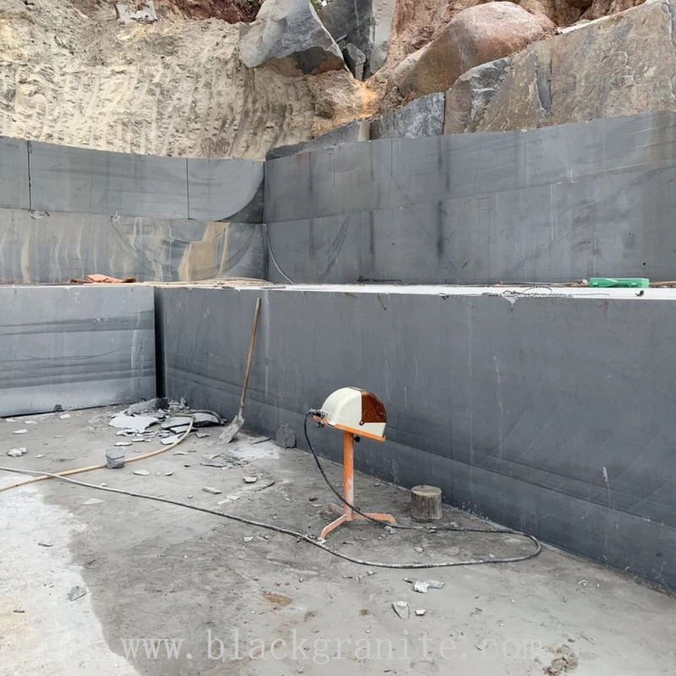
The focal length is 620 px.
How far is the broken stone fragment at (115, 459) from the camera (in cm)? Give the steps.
Endpoints: (115, 448), (115, 469)
Physical size ≈ 16.7 cm
Apparent size = 469 - 448 = 21 px
Distance = focal length · physical size / apparent size = 620 · 16.7 / 21 = 493.0 cm
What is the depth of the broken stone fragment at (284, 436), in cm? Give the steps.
Endpoints: (286, 423), (286, 449)
Physical size ≈ 22.6 cm
Apparent size = 449 - 423 = 26 px
Distance = focal length · physical size / apparent size = 620 · 22.6 / 26 = 538.9 cm
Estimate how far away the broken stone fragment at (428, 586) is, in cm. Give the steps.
Endpoints: (412, 587), (444, 586)
Physical size ≈ 14.4 cm
Apparent size = √((444 - 412)² + (587 - 586)²) = 32 px
Distance = focal length · physical size / apparent size = 620 · 14.4 / 32 = 279.0 cm
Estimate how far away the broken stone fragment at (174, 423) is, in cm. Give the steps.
Endpoints: (161, 423), (191, 422)
Physical size ≈ 31.2 cm
Apparent size = √((191 - 161)² + (423 - 422)²) = 30 px
Distance = focal length · physical size / apparent size = 620 · 31.2 / 30 = 644.8 cm
